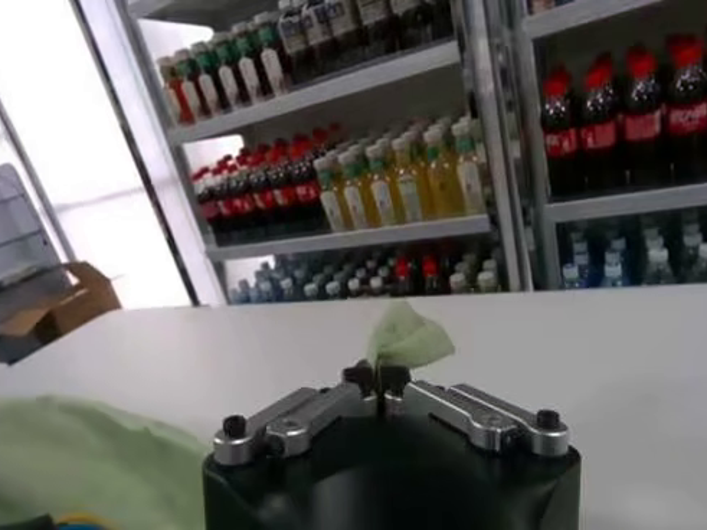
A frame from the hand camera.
The nearer to the camera, of the surface at (425,46) and the surface at (311,176), is the surface at (425,46).
The surface at (143,98) appears at a camera distance of 2.2 metres.
Depth-wise, of the surface at (20,43) and the surface at (429,156), the nearer is the surface at (429,156).
Going straight from the surface at (311,176) to the surface at (20,43) covers 2.2 metres.
From where the picture was taken, the surface at (663,425) is about 0.3 metres away.
Along the camera's viewing axis, the surface at (61,45) is 2.3 metres out.
